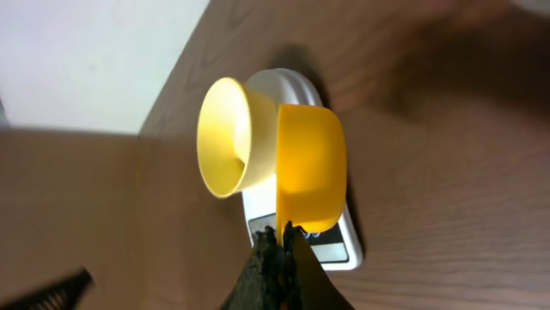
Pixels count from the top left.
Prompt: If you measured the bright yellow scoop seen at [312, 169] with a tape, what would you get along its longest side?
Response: Around 5.4 centimeters long.

